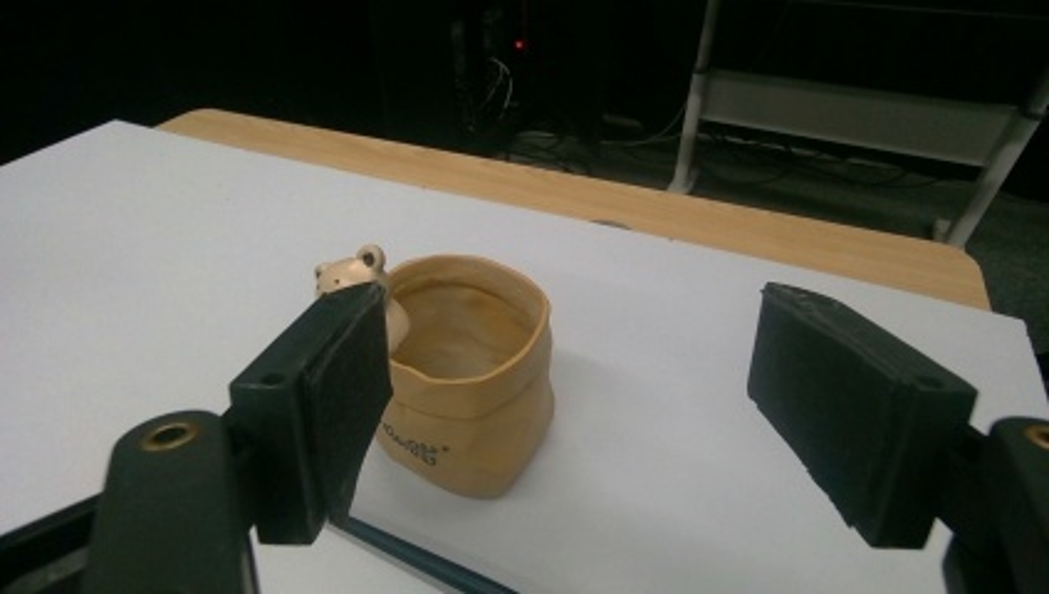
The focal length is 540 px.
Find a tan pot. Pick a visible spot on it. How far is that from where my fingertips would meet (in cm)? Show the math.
Where the fingertips would meet: pixel (565, 338), depth ≈ 11.2 cm
Tan pot: pixel (468, 414), depth ≈ 18.7 cm
Forward = object depth - fingertip depth = 18.7 - 11.2 = 7.5 cm
Right of the fingertips ≈ -2.8 cm
Down from the fingertips ≈ 3.2 cm
Total distance = √(forward² + right² + down²) = √(7.5² + (-2.8)² + 3.2²) = 8.6 cm
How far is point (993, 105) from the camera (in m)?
1.133
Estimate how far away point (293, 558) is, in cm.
21.1
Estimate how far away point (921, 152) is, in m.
1.258
